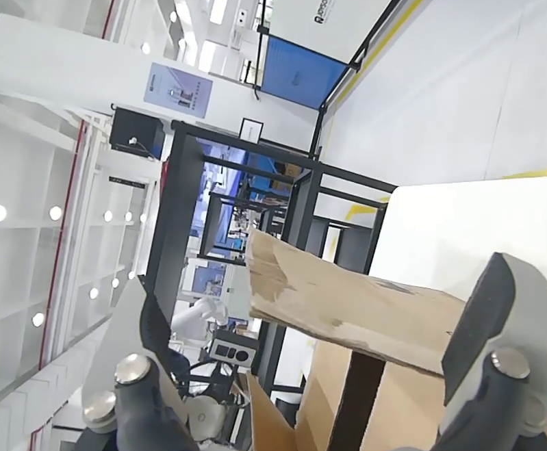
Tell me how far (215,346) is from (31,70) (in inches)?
153.73

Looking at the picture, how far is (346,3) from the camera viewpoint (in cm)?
203.3

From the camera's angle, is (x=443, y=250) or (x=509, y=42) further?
(x=509, y=42)

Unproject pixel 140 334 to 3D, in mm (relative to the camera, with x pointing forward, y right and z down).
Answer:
(93, -35, 30)

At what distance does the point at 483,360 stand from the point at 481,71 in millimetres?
1399

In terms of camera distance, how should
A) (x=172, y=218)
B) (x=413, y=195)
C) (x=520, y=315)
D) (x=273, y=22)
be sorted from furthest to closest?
1. (x=273, y=22)
2. (x=172, y=218)
3. (x=413, y=195)
4. (x=520, y=315)

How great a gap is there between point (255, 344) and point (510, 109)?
3.462ft

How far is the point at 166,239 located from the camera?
82.8 cm

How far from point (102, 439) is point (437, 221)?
0.489m

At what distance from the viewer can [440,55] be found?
1413 millimetres

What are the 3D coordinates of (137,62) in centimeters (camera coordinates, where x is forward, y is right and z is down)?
(334.3, -128.8, -152.4)

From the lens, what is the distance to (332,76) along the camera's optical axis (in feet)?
9.352

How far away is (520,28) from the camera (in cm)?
94.2

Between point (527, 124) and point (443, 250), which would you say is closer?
point (443, 250)

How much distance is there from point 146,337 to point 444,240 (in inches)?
17.45

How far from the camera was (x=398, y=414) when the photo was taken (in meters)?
0.195

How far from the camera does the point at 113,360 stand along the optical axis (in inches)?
3.48

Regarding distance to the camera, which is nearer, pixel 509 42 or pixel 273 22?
pixel 509 42

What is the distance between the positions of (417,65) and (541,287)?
74.19 inches

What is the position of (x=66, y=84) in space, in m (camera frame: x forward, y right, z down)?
(3.345, -1.926, -1.300)

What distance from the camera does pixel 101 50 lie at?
3.313m

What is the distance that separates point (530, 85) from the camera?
2.861ft

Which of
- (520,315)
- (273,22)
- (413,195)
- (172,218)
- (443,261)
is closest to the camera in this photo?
(520,315)
